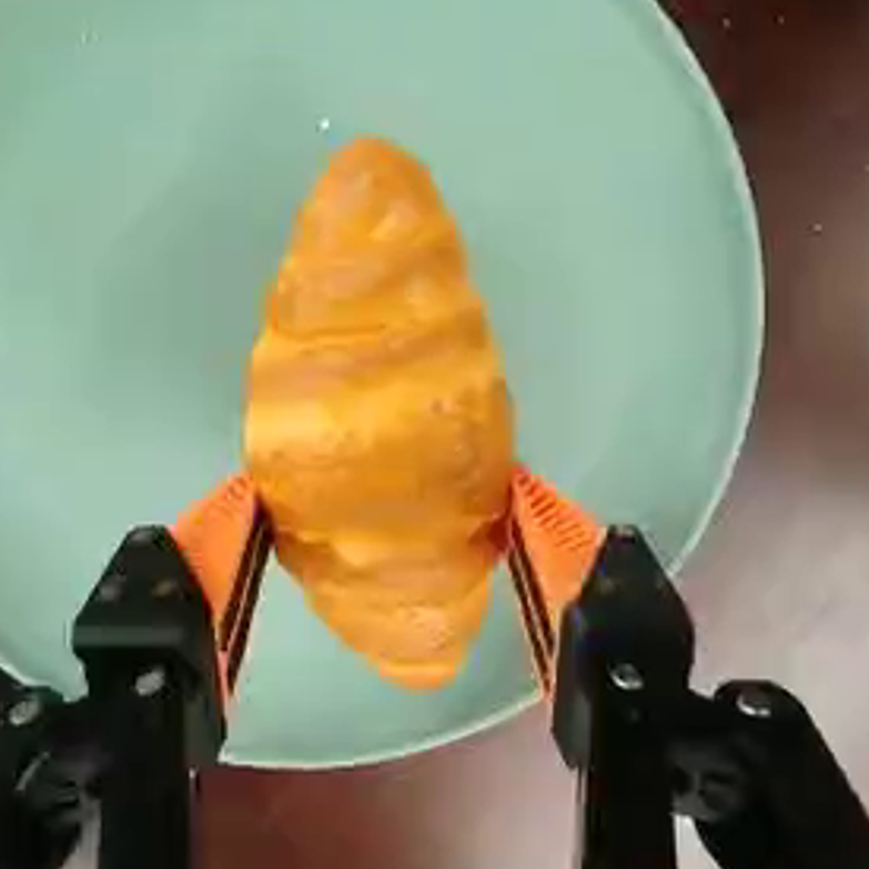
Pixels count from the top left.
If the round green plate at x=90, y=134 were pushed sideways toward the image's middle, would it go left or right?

right

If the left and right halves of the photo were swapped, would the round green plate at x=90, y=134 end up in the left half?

no

